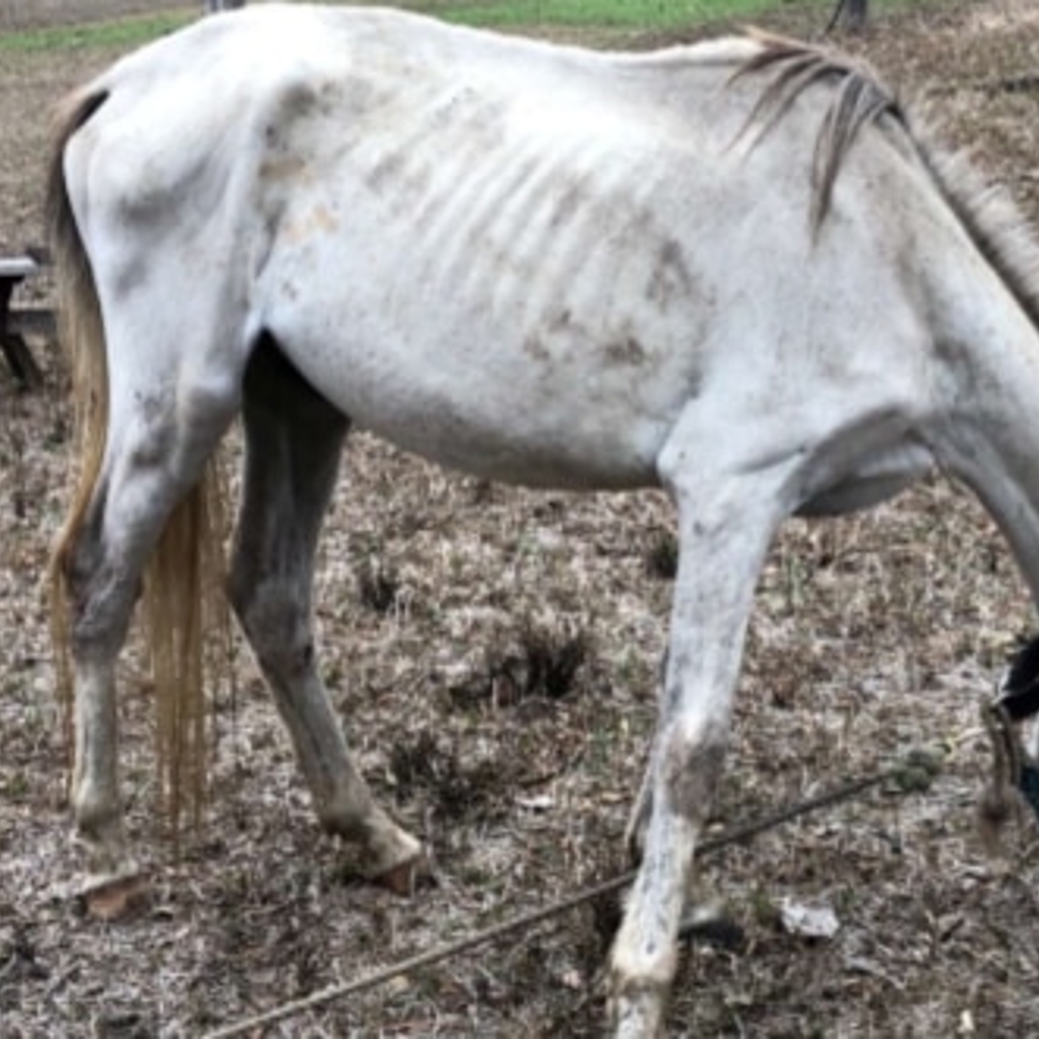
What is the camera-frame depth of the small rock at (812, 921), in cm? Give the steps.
Edge pixels: (779, 913), (840, 927)
True size across the line of sight ≈ 13.2 cm
Size in the image = √((840 - 779)² + (927 - 913)²) = 63 px
Focal length ≈ 1760 px
Depth = focal length · true size / size in the image = 1760 · 13.2 / 63 = 368.8 cm
